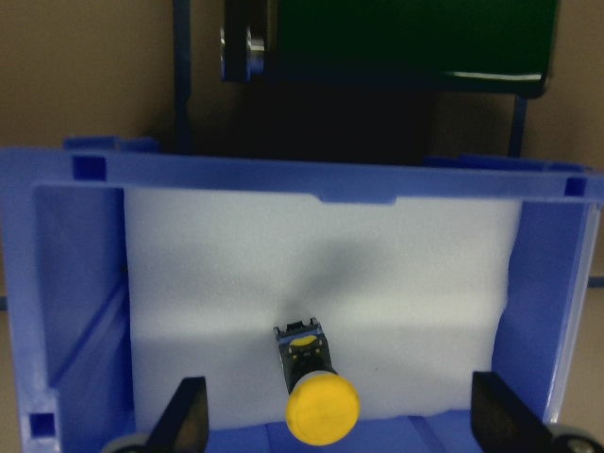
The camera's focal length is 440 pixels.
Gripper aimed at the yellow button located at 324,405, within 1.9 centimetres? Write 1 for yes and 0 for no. 0
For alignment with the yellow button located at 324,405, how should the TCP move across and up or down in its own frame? left: 0.1 centimetres, down: 4.5 centimetres
